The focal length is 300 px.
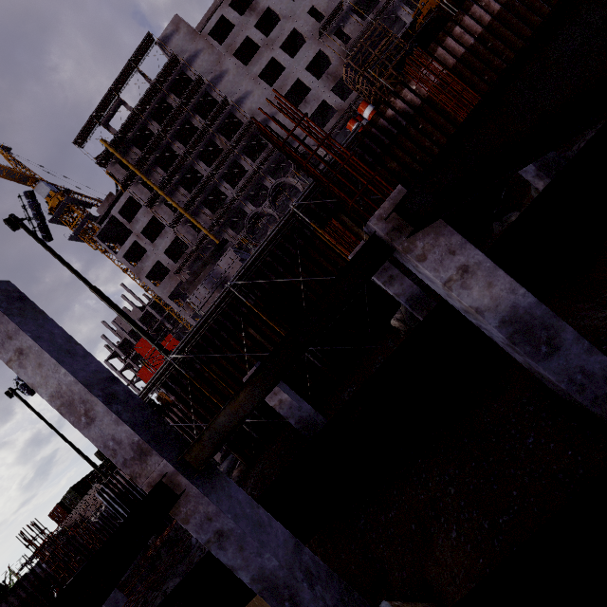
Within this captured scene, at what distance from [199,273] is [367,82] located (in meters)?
13.0

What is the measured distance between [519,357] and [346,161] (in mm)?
3519

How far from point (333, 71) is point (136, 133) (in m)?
24.5

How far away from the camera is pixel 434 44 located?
12320 millimetres

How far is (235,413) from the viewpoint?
4.55 meters

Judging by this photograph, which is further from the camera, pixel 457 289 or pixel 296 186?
pixel 296 186

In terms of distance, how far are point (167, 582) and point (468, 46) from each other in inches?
1099

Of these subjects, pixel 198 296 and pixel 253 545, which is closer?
pixel 253 545

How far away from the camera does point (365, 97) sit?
14.6 metres

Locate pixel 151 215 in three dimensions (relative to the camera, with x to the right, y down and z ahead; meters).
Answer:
(-19.45, -11.21, 38.78)

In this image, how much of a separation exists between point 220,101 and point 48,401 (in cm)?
3991

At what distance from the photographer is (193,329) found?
42.4ft

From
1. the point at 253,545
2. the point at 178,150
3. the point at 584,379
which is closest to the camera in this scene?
the point at 584,379

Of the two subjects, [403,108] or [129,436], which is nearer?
[129,436]

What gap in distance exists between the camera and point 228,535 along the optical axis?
439 cm

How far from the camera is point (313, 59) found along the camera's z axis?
35812mm

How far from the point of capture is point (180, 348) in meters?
13.3

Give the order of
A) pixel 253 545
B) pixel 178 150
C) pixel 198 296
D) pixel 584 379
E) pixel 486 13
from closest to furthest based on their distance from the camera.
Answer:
1. pixel 584 379
2. pixel 253 545
3. pixel 486 13
4. pixel 198 296
5. pixel 178 150

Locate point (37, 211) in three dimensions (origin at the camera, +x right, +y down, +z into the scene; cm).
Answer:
(-1347, -468, 1537)

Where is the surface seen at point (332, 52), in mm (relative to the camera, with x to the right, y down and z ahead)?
(3363, -29162, 35281)

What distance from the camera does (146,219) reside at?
1531 inches

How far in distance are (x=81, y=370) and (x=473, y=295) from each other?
18.8ft

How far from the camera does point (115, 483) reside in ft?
79.6
